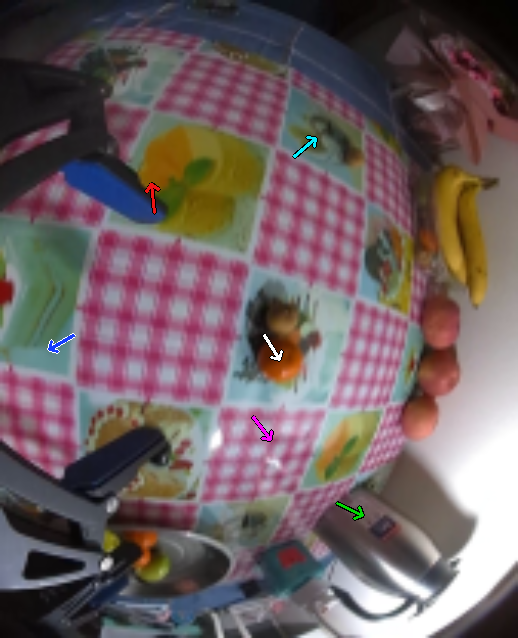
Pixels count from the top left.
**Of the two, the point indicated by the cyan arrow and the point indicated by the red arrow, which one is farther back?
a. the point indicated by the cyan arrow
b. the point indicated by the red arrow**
a.

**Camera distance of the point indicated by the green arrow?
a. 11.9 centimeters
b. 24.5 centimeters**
b.

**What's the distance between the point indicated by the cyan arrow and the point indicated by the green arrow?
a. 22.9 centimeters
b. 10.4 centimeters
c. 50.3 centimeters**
c.

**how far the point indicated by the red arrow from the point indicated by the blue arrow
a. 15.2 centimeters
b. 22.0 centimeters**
a.

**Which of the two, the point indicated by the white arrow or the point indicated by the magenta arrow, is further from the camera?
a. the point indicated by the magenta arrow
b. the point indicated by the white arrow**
a.

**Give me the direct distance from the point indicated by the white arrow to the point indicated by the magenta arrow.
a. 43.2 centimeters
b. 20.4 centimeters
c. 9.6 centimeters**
c.

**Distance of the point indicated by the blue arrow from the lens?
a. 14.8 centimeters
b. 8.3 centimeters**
a.

